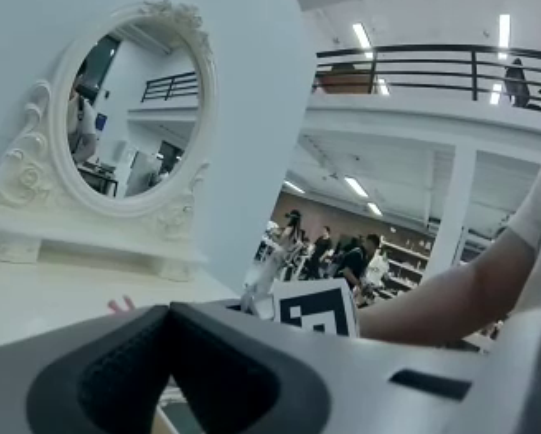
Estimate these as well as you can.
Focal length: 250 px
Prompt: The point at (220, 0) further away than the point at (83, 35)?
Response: Yep.

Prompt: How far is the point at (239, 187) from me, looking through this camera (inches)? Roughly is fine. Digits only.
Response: 44

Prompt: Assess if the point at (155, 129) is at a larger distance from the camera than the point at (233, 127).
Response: Nope.

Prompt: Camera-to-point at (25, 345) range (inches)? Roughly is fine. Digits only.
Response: 2

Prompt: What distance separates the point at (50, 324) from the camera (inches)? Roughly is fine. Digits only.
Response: 12

